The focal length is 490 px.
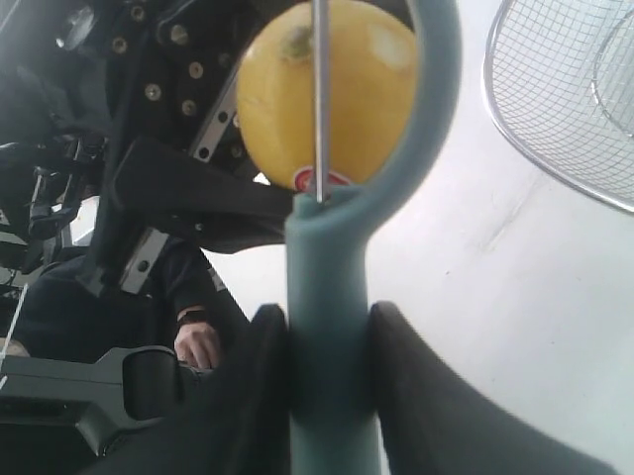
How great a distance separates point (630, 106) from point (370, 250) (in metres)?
0.251

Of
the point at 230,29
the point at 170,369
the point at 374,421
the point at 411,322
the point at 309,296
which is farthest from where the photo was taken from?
the point at 170,369

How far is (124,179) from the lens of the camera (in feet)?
0.531

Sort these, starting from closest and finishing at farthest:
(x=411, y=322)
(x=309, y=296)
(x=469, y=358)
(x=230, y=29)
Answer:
(x=309, y=296) < (x=230, y=29) < (x=469, y=358) < (x=411, y=322)

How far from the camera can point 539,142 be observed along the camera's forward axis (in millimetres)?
359

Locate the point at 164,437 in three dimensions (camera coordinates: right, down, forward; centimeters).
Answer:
(-2.0, 2.9, 6.4)

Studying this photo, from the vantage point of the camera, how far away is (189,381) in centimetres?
49.7

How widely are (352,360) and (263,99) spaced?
71 mm

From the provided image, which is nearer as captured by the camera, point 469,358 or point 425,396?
point 425,396

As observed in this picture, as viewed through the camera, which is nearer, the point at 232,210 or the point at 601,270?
the point at 232,210

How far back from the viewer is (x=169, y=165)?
0.162 m

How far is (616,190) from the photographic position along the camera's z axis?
1.053ft

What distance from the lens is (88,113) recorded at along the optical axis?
193 mm

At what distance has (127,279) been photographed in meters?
0.185

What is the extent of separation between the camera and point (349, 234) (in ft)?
0.327

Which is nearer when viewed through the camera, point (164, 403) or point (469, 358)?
point (469, 358)

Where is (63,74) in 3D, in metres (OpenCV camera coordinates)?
(-0.099, -0.055, 0.193)

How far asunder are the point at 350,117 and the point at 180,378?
0.443 m

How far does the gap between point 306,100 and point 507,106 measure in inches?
10.96

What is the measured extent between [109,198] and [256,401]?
0.395 feet

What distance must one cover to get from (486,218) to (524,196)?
0.112 ft

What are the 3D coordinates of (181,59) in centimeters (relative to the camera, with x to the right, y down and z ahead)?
(-4.8, -5.6, 17.7)

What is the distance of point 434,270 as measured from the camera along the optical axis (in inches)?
16.62
